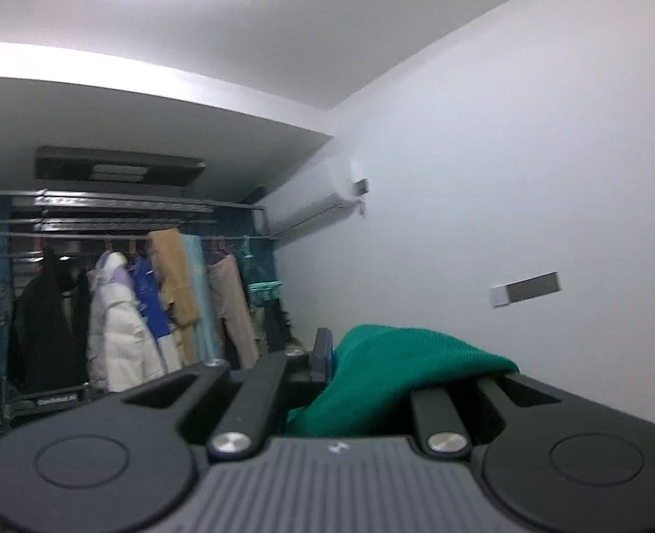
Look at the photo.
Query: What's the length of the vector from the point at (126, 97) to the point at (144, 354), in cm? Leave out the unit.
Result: 116.1
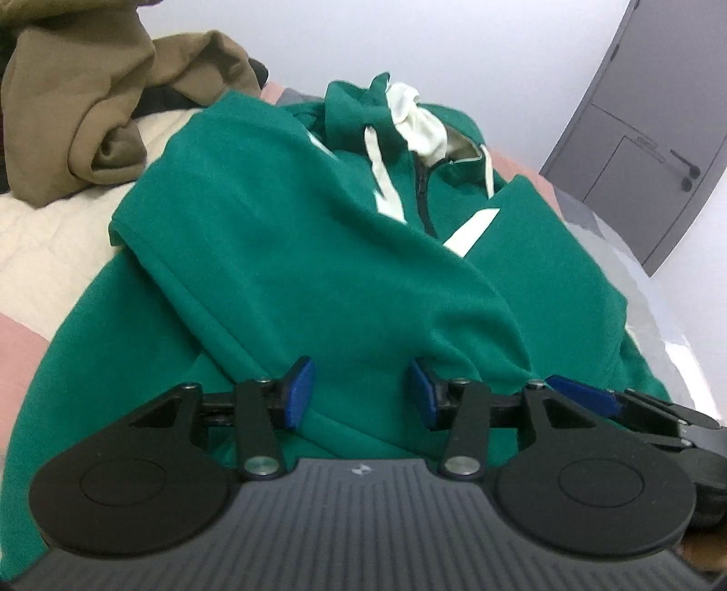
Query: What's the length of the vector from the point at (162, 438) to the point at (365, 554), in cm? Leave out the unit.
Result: 5.3
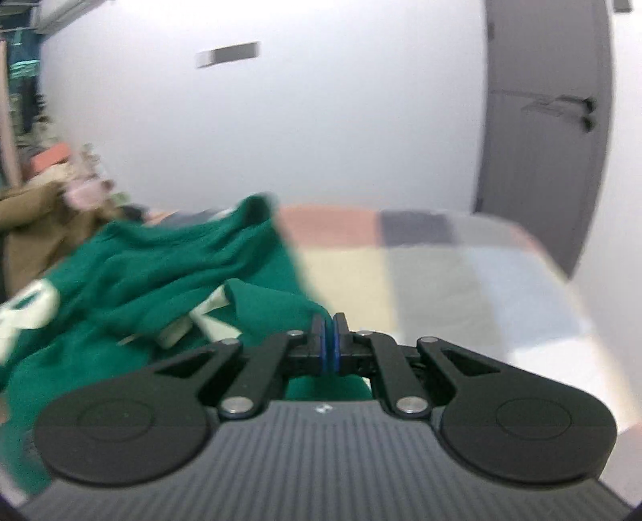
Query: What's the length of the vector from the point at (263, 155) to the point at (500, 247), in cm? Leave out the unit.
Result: 144.7
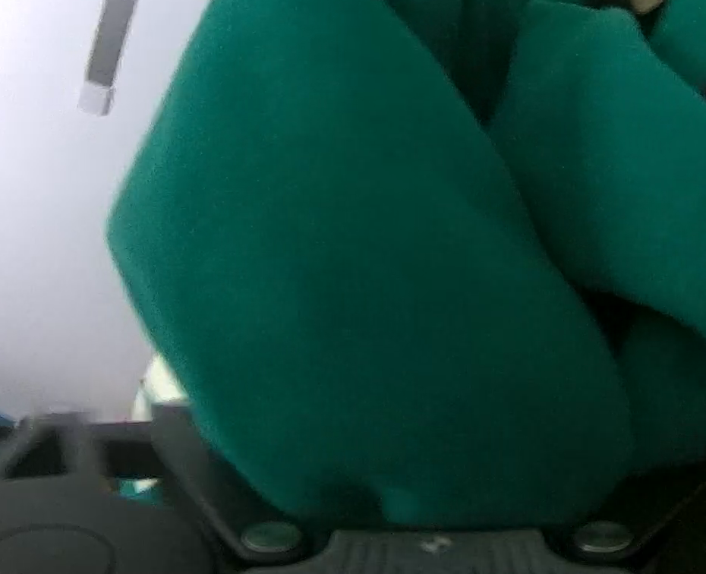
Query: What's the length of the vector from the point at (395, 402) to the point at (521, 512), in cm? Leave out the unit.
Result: 2.2
